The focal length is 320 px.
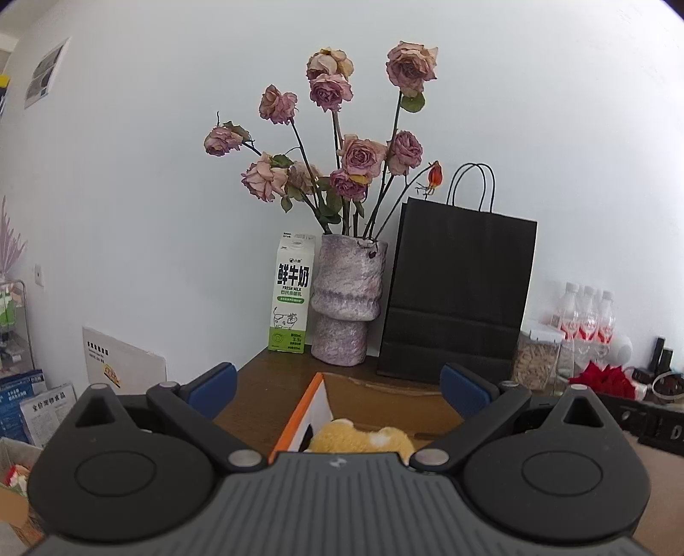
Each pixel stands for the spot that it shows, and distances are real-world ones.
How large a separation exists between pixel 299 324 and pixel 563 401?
0.568 meters

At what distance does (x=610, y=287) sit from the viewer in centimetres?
57.8

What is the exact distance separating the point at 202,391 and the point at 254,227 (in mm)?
645

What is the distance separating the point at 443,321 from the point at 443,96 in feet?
1.624

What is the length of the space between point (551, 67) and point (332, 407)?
916 millimetres

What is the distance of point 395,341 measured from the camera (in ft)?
1.873

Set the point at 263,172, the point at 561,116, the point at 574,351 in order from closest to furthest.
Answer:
the point at 263,172 < the point at 574,351 < the point at 561,116

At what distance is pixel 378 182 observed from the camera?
1.948 ft

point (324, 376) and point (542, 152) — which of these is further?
point (542, 152)

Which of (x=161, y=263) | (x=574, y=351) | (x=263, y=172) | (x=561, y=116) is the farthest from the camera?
(x=161, y=263)

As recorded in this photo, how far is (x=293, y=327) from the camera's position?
0.622m

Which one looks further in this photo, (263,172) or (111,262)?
(111,262)

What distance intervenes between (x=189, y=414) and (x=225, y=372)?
0.054 meters

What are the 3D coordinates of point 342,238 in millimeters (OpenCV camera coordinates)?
(6, -85, 557)

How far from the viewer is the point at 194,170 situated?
72.1 cm

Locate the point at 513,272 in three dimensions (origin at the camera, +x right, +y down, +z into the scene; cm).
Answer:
(31.5, -2.5, 51.7)

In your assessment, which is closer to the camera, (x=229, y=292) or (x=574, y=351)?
(x=574, y=351)

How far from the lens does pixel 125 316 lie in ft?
2.681

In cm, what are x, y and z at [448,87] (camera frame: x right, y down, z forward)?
(24.8, -45.4, 59.5)

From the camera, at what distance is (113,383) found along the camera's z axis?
860 millimetres

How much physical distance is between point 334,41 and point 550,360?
0.878 metres

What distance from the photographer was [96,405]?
2.82 inches

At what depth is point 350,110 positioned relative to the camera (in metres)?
0.641
